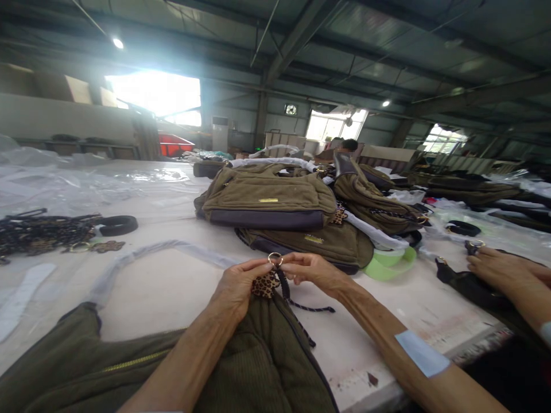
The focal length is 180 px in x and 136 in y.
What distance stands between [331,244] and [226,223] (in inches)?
10.12

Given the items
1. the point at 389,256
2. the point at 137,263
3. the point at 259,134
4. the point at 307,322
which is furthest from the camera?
the point at 259,134

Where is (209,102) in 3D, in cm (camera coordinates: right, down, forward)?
(-210.2, -434.2, 550.5)

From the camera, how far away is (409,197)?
106.2 cm

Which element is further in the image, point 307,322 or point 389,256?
point 389,256

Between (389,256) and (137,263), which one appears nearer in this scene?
(137,263)

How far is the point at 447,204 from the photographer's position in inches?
41.49

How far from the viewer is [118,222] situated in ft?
1.608

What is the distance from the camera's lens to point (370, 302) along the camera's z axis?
0.879ft

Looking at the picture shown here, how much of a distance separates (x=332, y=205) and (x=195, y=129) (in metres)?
8.088

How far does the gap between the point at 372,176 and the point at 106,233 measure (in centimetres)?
141.9

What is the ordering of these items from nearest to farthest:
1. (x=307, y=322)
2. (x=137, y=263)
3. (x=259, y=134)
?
(x=307, y=322)
(x=137, y=263)
(x=259, y=134)

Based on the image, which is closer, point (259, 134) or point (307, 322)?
point (307, 322)

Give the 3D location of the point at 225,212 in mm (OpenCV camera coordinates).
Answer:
(-116, 17, 411)

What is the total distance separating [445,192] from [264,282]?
140.8 centimetres

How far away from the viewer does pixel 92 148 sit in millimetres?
1789

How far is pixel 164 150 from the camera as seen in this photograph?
15.691 feet

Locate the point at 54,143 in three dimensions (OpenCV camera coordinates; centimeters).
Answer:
(-213.6, -80.4, 163.4)

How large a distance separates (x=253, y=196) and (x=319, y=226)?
18.6 cm

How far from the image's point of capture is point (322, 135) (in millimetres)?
7790

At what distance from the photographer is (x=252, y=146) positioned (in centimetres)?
780.1

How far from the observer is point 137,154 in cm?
196.0

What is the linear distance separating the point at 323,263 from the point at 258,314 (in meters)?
0.144
